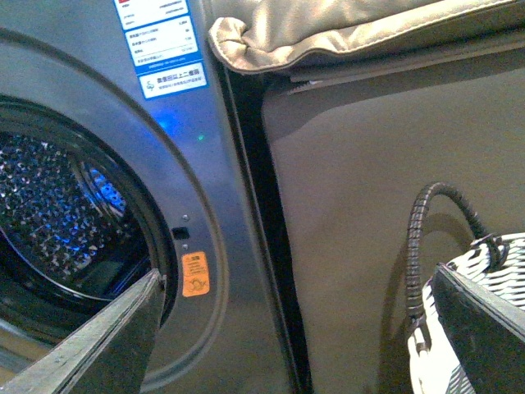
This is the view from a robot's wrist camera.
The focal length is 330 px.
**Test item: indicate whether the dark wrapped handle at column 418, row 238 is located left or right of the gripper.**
Right, that's it.

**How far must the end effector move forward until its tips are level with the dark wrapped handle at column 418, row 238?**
12.2 cm from the fingertips.

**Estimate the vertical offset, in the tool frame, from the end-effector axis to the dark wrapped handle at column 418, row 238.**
Go 7.7 cm down.

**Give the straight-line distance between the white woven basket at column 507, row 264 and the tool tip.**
Distance is 32.7 cm.

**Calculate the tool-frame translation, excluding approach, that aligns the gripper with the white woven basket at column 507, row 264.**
It's 23.5 cm right and 14.7 cm down in the gripper's frame.

